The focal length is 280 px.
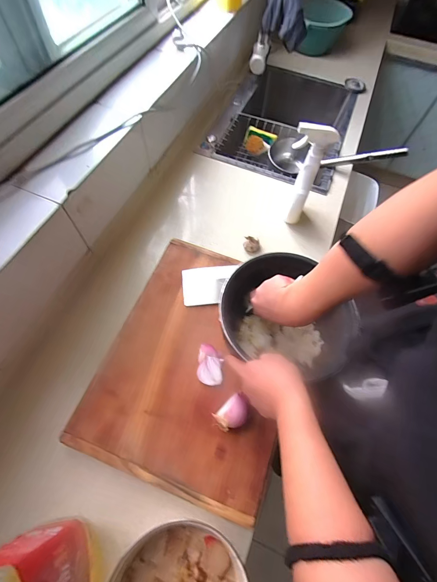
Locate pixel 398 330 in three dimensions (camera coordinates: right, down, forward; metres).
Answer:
(0.240, 0.053, 0.371)

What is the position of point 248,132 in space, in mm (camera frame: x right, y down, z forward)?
(107, -559, 975)

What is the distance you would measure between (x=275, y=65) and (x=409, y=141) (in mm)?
811

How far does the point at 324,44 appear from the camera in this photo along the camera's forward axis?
113.8cm

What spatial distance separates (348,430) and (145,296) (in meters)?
0.471

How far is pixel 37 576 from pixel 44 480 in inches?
9.61

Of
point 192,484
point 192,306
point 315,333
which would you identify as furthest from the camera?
point 192,306

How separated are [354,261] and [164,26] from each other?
0.916 metres

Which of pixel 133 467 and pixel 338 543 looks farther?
pixel 133 467

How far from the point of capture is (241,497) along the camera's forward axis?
0.472 m

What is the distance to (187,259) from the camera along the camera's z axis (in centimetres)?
68.3

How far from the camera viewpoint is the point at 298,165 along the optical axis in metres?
0.957

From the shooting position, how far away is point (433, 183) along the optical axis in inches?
10.73

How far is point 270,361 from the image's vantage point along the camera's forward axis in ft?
1.342

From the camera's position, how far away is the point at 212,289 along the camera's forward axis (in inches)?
25.42

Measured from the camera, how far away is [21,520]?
47.2 centimetres

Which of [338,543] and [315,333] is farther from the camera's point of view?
[315,333]

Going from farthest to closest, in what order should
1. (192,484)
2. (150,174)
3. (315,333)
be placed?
(150,174), (315,333), (192,484)

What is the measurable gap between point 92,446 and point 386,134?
1.781 meters

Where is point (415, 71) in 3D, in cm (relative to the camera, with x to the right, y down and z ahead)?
(91.0, -101.3, 128.1)

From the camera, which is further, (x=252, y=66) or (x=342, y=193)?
(x=252, y=66)

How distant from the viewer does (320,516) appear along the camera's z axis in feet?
0.776

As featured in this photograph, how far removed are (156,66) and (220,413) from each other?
0.926 m
